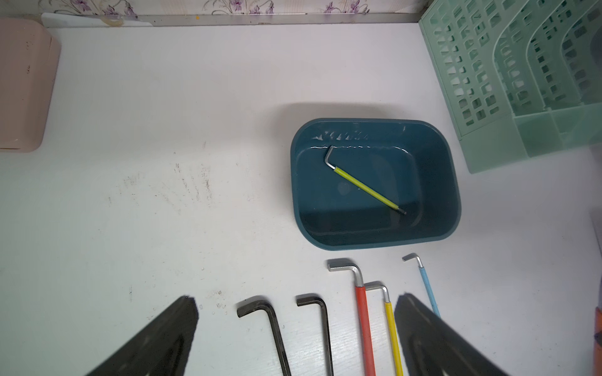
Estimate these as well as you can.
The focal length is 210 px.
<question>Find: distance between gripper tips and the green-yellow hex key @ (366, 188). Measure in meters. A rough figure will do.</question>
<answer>0.27</answer>
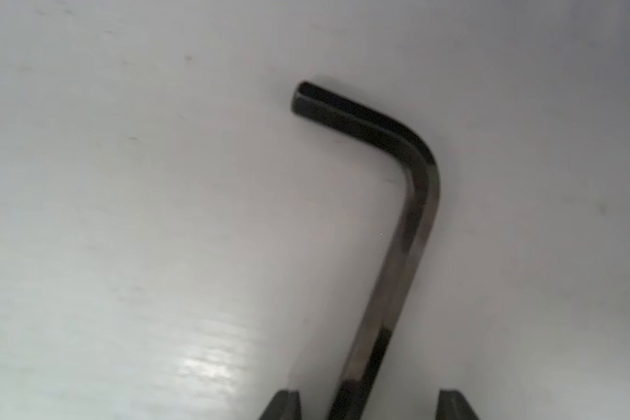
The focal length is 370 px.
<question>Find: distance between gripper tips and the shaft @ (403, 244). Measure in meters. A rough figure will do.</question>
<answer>0.04</answer>
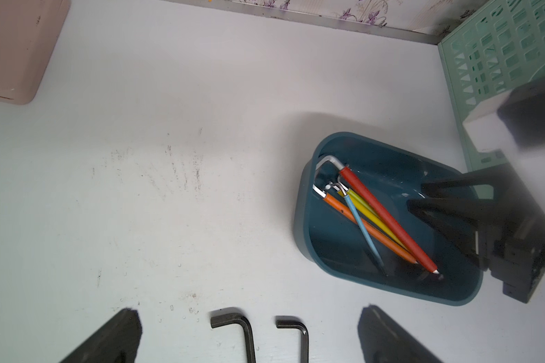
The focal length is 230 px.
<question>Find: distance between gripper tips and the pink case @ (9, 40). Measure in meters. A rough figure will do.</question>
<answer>0.39</answer>
